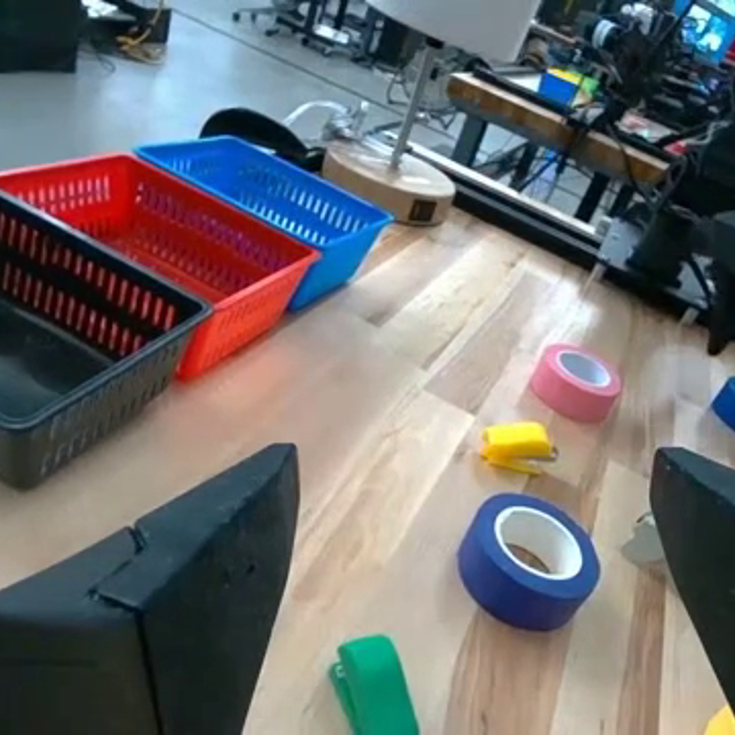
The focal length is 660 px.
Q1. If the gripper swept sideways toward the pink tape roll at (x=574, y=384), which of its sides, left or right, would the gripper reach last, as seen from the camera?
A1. Right.

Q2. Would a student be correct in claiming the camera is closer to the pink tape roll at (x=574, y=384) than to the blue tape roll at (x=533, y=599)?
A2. No.

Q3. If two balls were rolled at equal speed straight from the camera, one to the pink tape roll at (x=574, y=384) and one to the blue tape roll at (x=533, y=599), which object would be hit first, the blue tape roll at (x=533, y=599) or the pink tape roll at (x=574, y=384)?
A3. The blue tape roll.

